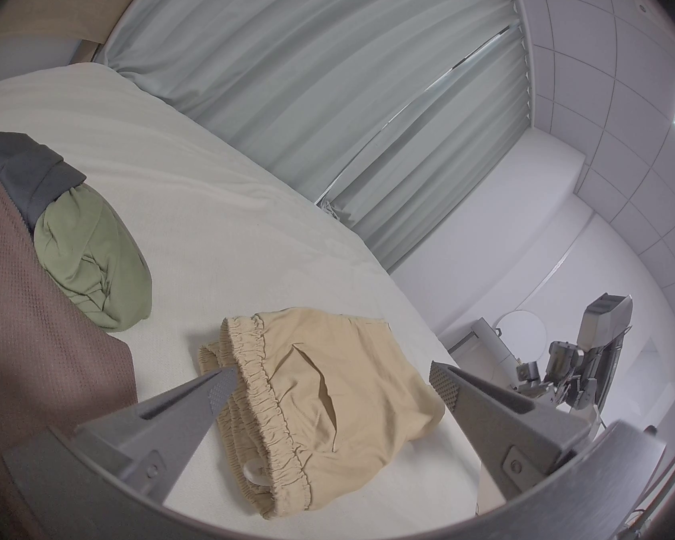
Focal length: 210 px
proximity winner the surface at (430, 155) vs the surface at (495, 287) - The surface at (430, 155).
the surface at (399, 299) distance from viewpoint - 1.05 m.
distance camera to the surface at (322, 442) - 0.15 m.
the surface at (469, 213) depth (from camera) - 2.01 m.
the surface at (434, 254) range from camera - 2.15 m.
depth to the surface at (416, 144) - 1.27 m.
